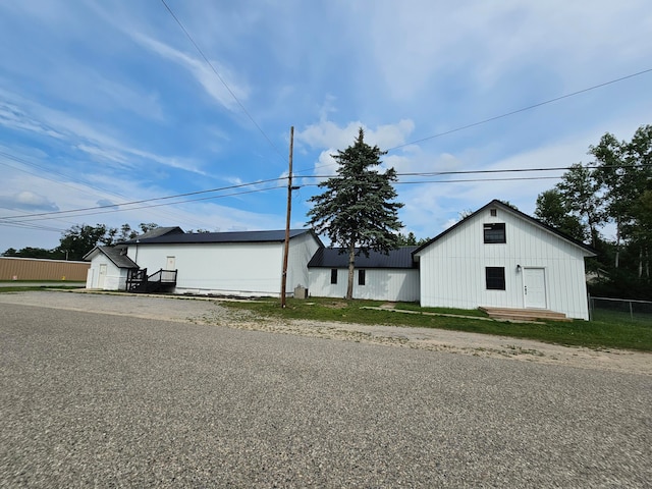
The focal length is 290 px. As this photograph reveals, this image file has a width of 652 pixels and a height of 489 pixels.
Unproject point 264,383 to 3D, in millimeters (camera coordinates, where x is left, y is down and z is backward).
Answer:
(920, 2075, -4262)

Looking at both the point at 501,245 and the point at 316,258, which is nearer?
the point at 501,245

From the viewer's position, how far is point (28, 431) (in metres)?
2.79

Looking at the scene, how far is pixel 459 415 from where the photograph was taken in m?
3.46

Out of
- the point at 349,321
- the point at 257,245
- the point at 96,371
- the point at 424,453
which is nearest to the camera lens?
the point at 424,453

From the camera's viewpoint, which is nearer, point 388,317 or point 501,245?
point 388,317

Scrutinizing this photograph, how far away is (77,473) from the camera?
7.17ft

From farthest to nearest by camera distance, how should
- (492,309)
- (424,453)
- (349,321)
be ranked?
(492,309) → (349,321) → (424,453)

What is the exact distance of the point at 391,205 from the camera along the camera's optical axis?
20.0 m

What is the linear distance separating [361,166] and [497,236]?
9664mm

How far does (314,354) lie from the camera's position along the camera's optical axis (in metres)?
6.13

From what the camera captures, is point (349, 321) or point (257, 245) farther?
point (257, 245)

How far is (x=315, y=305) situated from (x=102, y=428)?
13.7 meters

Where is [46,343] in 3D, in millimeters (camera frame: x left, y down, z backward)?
(5955, 2115, -6082)

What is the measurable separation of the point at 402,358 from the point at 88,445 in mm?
5209

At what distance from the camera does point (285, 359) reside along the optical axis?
5.64 meters

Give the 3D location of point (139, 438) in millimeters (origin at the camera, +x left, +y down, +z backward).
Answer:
(1780, 1847, -2719)

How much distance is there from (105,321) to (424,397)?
9.85 m

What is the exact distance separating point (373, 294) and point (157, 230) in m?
25.5

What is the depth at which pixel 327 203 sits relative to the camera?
808 inches

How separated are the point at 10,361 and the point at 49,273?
1670 inches

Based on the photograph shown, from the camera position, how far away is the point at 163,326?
28.5 ft

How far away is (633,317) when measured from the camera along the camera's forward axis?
14.7m
